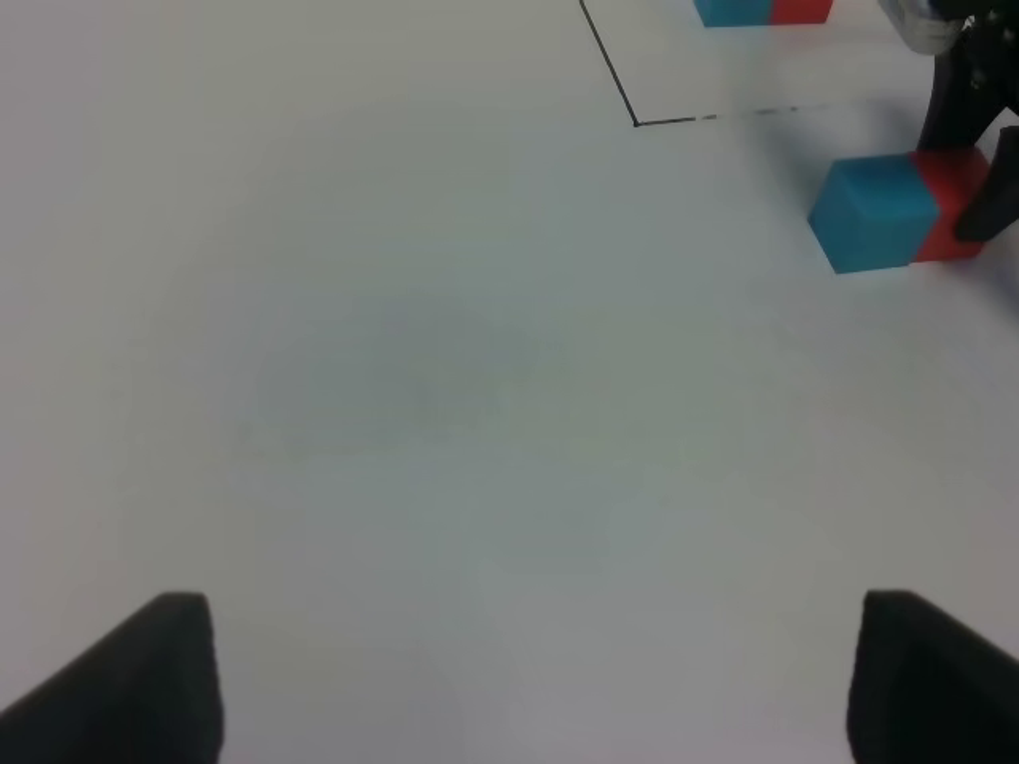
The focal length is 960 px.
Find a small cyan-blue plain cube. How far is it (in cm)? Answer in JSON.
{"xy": [876, 214], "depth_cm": 44.2}
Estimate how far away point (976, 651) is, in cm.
9.7
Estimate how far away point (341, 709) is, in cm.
32.6
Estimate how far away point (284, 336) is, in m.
0.41
